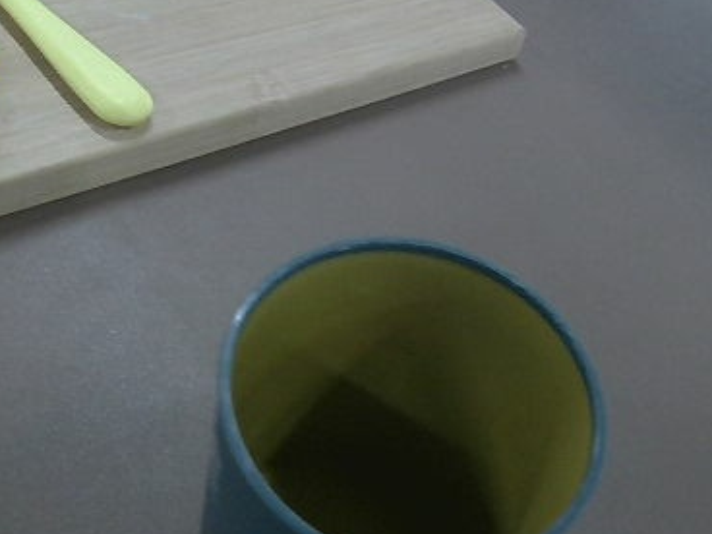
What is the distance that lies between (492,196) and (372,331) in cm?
16.7

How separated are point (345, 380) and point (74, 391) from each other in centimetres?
9.0

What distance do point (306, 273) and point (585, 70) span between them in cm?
30.3

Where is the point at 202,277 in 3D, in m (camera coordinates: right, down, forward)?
(-0.053, 0.004, 0.315)

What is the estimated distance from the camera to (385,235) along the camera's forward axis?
348 millimetres

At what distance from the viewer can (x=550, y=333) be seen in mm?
202

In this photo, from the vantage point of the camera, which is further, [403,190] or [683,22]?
[683,22]

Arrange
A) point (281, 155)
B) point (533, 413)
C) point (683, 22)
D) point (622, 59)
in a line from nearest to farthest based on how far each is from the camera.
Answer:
1. point (533, 413)
2. point (281, 155)
3. point (622, 59)
4. point (683, 22)

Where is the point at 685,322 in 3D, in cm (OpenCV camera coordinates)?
(13.0, 2.2, 35.1)

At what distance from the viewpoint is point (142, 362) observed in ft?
0.942

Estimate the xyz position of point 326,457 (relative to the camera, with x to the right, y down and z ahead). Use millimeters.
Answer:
(-9, 56, 264)

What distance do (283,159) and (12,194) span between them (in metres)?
0.105

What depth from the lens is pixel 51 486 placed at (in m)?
0.253

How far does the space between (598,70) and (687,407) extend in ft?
0.666

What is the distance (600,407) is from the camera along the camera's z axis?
188mm

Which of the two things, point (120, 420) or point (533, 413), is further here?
point (120, 420)

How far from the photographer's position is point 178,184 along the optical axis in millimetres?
343

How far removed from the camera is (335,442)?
0.260 meters

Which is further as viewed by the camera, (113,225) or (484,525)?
(113,225)

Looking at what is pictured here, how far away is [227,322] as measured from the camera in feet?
1.000

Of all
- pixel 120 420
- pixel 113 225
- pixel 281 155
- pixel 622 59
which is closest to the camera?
pixel 120 420

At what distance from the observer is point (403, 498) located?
0.261 meters

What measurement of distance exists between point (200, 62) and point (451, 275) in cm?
19.5
